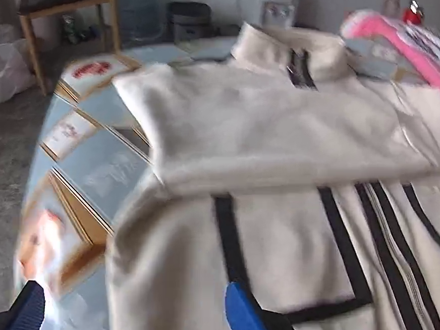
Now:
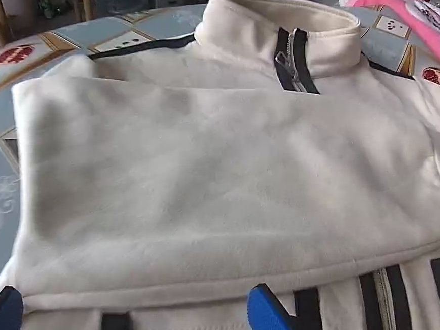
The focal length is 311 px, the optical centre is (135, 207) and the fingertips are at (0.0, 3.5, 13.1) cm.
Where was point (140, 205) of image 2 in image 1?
[223, 145]
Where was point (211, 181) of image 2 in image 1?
[260, 135]
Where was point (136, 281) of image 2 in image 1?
[233, 178]
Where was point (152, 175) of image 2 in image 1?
[226, 131]
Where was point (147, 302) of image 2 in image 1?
[240, 189]
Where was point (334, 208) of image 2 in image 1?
[335, 151]
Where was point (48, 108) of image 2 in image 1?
[152, 93]
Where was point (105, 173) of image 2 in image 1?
[199, 130]
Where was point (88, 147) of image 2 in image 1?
[185, 116]
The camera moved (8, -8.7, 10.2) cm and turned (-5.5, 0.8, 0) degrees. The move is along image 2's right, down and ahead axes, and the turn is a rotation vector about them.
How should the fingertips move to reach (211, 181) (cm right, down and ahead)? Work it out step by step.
In image 1: (260, 135)
Lens distortion: too large to triangulate
Estimated depth ≈ 18.6 cm
Right of the camera ≈ 4.7 cm
Down from the camera ≈ -1.6 cm
From the fingertips = (right, down, depth) - fingertips = (4.7, -1.6, 18.6) - (0.0, 3.5, 13.1) = (4.7, -5.1, 5.5) cm
Would the fingertips close on that exact spot? no
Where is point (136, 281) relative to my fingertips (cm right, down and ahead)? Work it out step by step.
In image 1: (233, 178)
Lens distortion: small
Corrected for the turn = (233, 178) rotated by (5.5, -0.8, 0) degrees = (230, 148)
Disparity in y = 148 - 281 = -133 px
Pixels from centre = 148 - 207 = -59 px
Depth = (focal length × move down - pixels from centre × move ahead) / disparity = (311 × (-8.7) - (-59) × 10.2) / (-133) = (-2705.7 - (-601.8)) / (-133) = -2103.9 / (-133) = 15.8 cm
Right of the camera = (x - centre x) × depth / focal length = (136 - 135) × 15.8 / 311 = 0.1 cm
Down from the camera = (y - centre y) × depth / focal length = (281 - 207) × 15.8 / 311 = 3.8 cm
From the fingertips = (right, down, depth) - fingertips = (0.1, 3.8, 15.8) - (0.0, 3.5, 13.1) = (0.1, 0.3, 2.7) cm
Would the fingertips close on that exact spot? no
